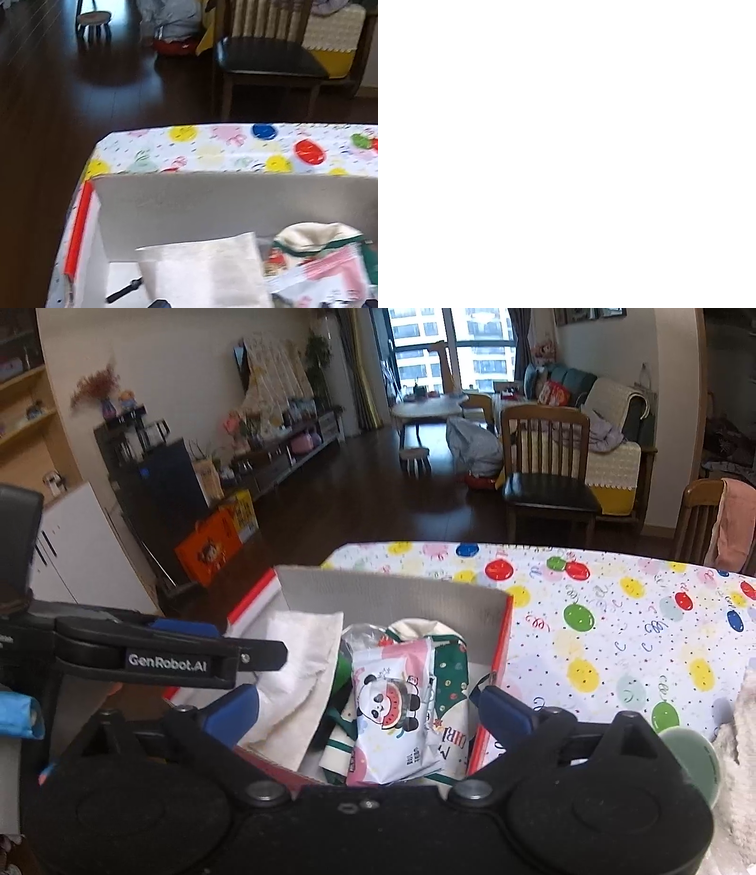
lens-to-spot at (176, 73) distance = 2.32 meters
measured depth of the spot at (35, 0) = 3.84 meters
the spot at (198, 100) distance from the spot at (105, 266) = 1.77 meters
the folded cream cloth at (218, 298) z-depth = 0.24 meters
